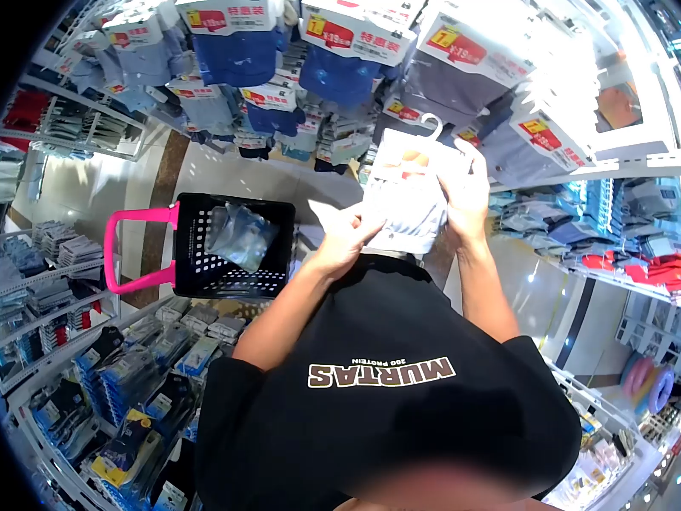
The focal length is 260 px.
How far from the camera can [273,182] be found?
1533 mm

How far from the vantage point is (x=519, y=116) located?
24.4 cm

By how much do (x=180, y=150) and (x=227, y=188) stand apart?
540 millimetres

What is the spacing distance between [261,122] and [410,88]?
1.233ft

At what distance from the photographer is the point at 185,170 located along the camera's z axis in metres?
1.559

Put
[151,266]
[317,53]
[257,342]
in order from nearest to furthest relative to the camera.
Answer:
1. [317,53]
2. [257,342]
3. [151,266]

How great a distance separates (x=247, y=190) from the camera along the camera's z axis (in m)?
1.562

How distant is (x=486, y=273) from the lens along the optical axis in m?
0.330

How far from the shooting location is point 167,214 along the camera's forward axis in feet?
2.683

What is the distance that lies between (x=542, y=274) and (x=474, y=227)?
2080 mm

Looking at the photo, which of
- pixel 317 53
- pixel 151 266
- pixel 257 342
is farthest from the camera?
pixel 151 266

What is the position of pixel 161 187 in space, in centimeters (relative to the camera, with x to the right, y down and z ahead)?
(-135.7, -52.3, 156.8)

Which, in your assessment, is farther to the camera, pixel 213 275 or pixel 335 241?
pixel 213 275

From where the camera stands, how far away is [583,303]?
1912 mm

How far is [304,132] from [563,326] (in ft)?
9.508

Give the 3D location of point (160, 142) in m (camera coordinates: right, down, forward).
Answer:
(-1.445, -0.904, 1.560)

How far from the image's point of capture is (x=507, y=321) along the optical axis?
343 mm

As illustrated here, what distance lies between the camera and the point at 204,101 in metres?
0.464

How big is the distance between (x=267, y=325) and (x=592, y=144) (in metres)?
0.556

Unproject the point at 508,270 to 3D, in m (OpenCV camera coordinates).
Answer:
(1.215, 0.096, 1.614)

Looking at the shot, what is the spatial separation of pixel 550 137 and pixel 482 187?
126mm

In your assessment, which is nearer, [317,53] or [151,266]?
[317,53]
